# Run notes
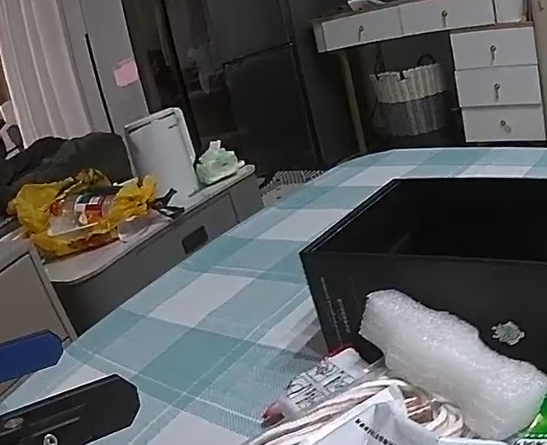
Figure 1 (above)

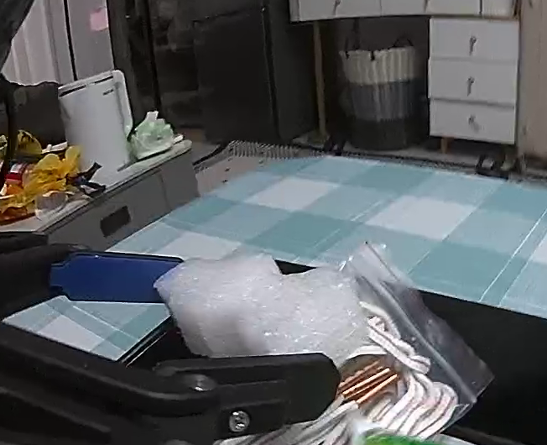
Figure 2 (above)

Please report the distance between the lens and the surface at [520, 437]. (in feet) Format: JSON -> {"result_ft": 0.7}
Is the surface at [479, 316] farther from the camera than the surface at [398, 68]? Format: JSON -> {"result": false}
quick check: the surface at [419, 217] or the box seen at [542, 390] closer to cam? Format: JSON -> {"result": "box seen at [542, 390]"}
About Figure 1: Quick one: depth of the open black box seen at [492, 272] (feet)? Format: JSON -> {"result_ft": 0.7}
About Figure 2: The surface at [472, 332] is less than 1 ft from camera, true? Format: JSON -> {"result": true}
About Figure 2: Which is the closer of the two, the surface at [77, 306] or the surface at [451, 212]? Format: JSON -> {"result": "surface at [77, 306]"}
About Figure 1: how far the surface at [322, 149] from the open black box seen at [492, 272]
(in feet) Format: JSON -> {"result_ft": 7.9}
